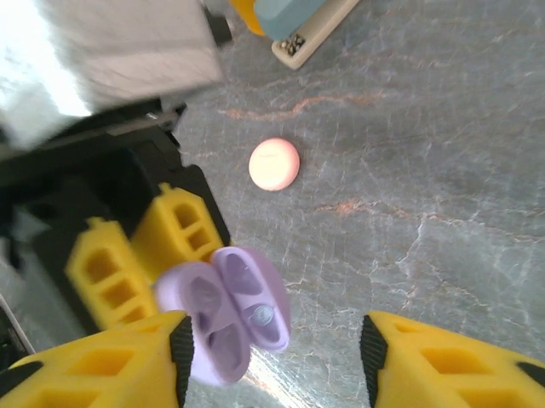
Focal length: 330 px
Can you tell if point x=125, y=136 is more than 17 cm away from the camera? True or false?
False.
Looking at this photo, is point x=438, y=86 farther from the camera than point x=141, y=47? True or false?
True.
Is it point x=101, y=363 or point x=138, y=284 that's closer to the camera?
point x=101, y=363
